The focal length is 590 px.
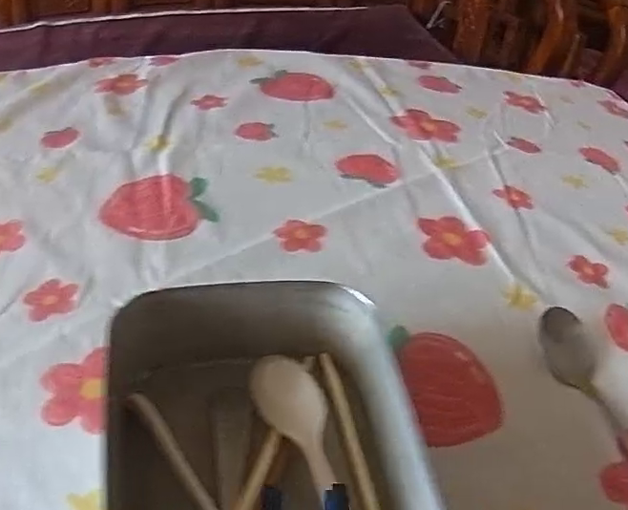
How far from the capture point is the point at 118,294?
33.3cm

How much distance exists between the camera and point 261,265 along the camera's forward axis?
1.199 feet

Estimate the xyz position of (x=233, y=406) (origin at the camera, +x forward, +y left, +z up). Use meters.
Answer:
(0.277, 0.039, -0.073)

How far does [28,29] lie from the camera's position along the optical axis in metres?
1.028

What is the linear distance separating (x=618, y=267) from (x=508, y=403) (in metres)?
0.192

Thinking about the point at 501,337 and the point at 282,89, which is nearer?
the point at 501,337

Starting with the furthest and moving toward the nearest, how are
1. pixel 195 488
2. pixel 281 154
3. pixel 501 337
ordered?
pixel 281 154 → pixel 501 337 → pixel 195 488

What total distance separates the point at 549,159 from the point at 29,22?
1.088 meters

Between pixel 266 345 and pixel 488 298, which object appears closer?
pixel 266 345

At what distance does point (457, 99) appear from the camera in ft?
2.028

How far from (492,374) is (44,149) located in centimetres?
39.0

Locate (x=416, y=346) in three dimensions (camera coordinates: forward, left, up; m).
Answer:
(0.328, -0.059, -0.051)

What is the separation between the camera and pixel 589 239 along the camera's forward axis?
17.44 inches

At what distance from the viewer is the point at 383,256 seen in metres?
0.387

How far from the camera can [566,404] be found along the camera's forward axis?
1.008 ft

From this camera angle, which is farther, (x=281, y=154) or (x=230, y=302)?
(x=281, y=154)

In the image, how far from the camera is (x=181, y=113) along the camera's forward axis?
51.9 cm

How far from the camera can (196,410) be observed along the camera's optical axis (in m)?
0.274

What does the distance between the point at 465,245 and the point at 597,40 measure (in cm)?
76.0

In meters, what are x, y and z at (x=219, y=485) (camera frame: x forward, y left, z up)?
(0.240, 0.041, -0.100)

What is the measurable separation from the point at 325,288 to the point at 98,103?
1.196 feet

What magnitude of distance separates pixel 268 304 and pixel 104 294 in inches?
4.50

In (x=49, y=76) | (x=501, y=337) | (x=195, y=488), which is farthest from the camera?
(x=49, y=76)
